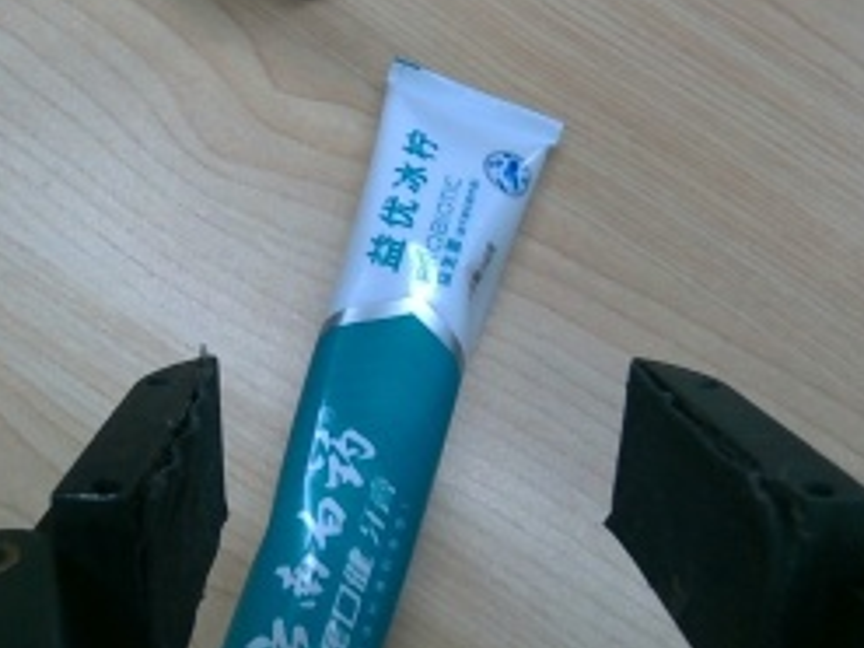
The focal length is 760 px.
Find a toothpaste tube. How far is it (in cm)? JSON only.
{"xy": [463, 145], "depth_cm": 18.4}
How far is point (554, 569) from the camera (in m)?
0.174
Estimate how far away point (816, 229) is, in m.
0.196
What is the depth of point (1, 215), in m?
0.191
